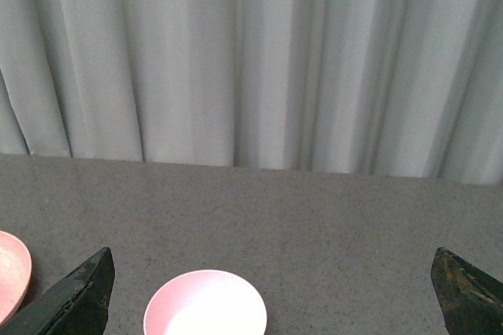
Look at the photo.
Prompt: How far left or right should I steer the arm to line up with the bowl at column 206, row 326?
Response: I'd say 3.9 centimeters left.

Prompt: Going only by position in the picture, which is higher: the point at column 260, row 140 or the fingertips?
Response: The point at column 260, row 140 is higher in the picture.

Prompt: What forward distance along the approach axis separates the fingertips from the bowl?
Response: 20.6 centimeters or so.

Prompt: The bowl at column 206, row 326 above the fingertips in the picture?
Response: No.

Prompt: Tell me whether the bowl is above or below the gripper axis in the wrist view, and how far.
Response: That's 29.2 centimeters down, gripper frame.

